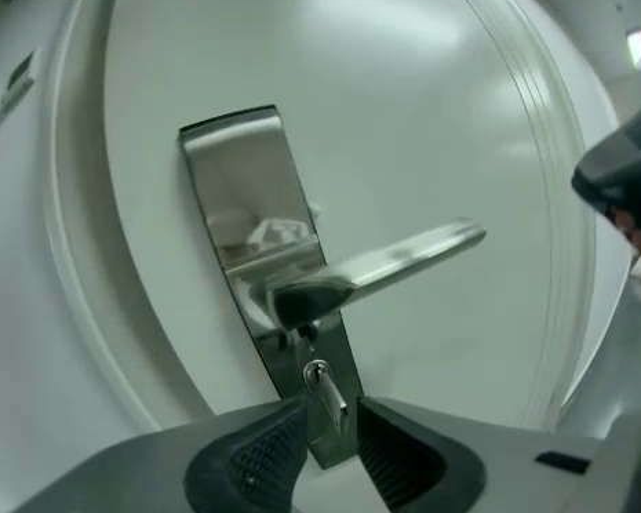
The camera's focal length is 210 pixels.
Which is more close to camera, the point at [197, 397] or the point at [480, 386]?

point at [197, 397]

Which of the point at [201, 328] and the point at [186, 417] is the camera farther from?

point at [186, 417]

What's the spatial distance between the point at [348, 117] and the point at [144, 298] in m? Roughly is fine. Just the number.

0.24

Estimate the distance between the camera and the point at [144, 298]. Give it in m. Roughly is fine. Just the number.

0.15

